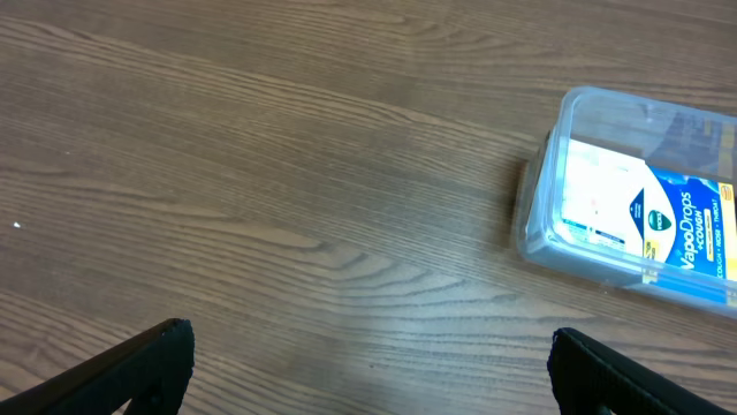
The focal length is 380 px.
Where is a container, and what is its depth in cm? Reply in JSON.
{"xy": [625, 220], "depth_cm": 31.2}
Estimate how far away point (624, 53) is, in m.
0.42
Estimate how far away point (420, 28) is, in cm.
43.1
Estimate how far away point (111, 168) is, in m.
0.37
